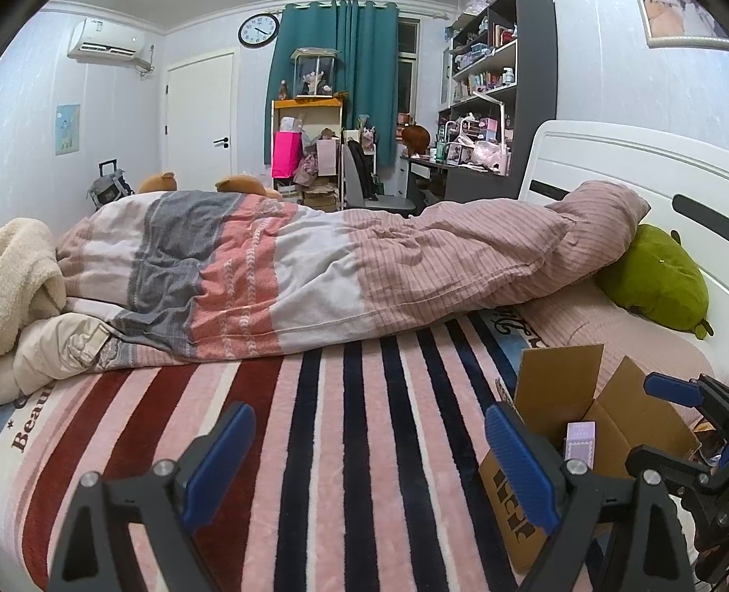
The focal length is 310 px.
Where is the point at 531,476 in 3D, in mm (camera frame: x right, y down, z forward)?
(48, 50, 65)

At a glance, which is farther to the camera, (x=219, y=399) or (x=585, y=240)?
(x=585, y=240)

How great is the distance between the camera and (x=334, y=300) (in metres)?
0.506

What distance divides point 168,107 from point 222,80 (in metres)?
0.668

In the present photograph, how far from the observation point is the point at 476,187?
1342 mm

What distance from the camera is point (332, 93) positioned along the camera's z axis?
2194 millimetres

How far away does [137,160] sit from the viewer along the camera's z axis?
2062 mm

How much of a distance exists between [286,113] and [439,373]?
2.669m

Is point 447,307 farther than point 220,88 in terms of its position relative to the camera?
No

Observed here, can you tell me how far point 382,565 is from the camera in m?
0.209

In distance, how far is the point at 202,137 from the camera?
8.012 ft

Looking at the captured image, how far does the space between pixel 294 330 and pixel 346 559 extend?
1.165 ft

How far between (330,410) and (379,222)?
0.466m

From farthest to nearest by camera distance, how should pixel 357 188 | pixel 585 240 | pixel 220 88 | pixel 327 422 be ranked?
pixel 220 88 → pixel 357 188 → pixel 585 240 → pixel 327 422

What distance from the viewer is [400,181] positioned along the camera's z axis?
8.820 feet

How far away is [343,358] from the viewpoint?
0.508 metres

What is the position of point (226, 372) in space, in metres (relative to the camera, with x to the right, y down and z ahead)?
(-0.227, 0.122, 0.449)

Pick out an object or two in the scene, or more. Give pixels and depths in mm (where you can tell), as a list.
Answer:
- white headboard [620, 172]
- cream blanket [15, 281]
- rolled quilt [322, 271]: 528 mm
- green plush [654, 281]
